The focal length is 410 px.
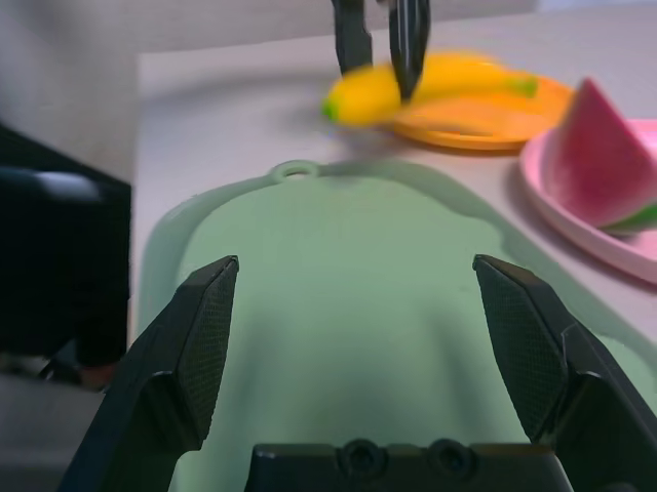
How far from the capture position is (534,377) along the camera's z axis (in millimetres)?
90

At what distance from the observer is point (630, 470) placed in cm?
6.8

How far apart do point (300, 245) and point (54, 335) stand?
556mm

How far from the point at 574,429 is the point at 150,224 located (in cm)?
24.4

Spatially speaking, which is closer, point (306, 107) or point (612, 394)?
point (612, 394)

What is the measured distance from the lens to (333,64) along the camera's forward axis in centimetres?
54.2

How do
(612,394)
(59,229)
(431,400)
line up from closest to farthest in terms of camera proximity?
(612,394) → (431,400) → (59,229)

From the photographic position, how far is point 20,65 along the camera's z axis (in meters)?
0.860

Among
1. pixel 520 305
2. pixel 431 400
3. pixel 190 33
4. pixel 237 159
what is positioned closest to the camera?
pixel 520 305

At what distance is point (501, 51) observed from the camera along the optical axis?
549 millimetres

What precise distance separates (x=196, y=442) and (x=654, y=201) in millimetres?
215

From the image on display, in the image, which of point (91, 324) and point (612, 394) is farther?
point (91, 324)

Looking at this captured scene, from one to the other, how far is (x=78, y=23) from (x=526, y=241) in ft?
3.209

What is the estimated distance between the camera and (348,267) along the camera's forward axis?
0.700 feet

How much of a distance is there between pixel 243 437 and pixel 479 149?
0.270m

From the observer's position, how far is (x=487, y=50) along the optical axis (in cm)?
55.0

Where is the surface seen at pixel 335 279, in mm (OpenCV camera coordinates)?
(6, 17, 206)

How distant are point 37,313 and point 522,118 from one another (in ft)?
2.125

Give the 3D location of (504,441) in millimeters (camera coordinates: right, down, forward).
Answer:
(64, 69, 140)

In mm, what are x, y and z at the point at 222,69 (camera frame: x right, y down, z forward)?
(-134, -237, 538)

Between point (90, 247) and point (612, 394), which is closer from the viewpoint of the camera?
point (612, 394)

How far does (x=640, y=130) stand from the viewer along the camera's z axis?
307mm

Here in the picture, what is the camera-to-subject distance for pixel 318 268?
21.2 centimetres
